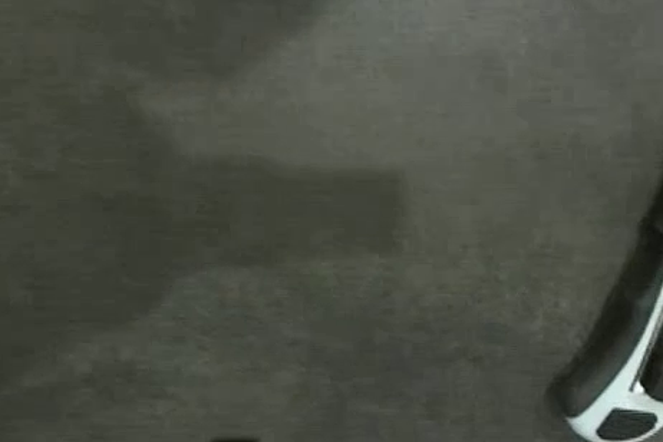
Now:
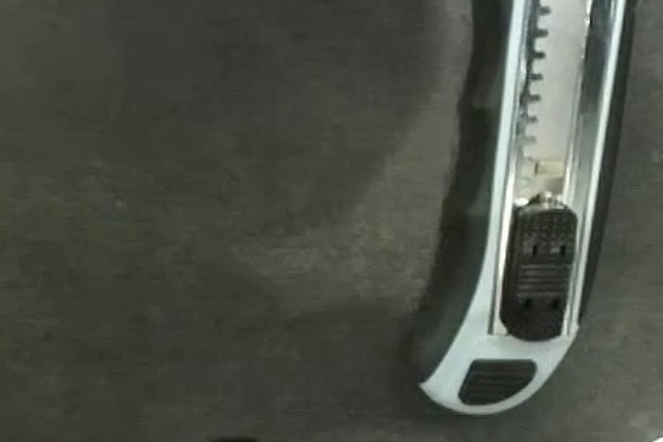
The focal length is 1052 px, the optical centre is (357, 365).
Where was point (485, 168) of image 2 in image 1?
[658, 275]
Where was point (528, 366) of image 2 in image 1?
[652, 418]
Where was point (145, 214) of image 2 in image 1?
[392, 266]
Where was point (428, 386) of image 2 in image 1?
[575, 421]
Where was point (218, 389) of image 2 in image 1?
[409, 398]
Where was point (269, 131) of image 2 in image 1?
[499, 220]
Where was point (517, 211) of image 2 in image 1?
out of view
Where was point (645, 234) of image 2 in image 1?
out of view
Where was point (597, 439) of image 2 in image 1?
out of view
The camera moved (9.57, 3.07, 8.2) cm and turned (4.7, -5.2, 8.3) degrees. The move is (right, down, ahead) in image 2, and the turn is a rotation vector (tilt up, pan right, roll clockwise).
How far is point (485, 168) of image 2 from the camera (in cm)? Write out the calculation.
Same point in image 1: (658, 275)
Lens distortion: small
Without the rotation = (658, 275) rotated by (-4.7, 5.2, -8.3) degrees = (752, 309)
Disparity in x = 752 - 485 = 267 px
Pixels from centre = 752 - 357 = 395 px
Depth = (focal length * move right - pixels from centre * move ahead) / disparity = (1052 * 9.57 - 395 * 8.2) / 267 = (10067.64 - 3239) / 267 = 6828.64 / 267 = 25.6 cm
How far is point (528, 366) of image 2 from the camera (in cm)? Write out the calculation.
Same point in image 1: (652, 418)
Lens distortion: small
Without the rotation = (652, 418) rotated by (-4.7, 5.2, -8.3) degrees = (771, 456)
Disparity in x = 771 - 528 = 243 px
Pixels from centre = 771 - 357 = 414 px
Depth = (focal length * move right - pixels from centre * move ahead) / disparity = (1052 * 9.57 - 414 * 8.2) / 243 = (10067.64 - 3394.8) / 243 = 6672.84 / 243 = 27.5 cm
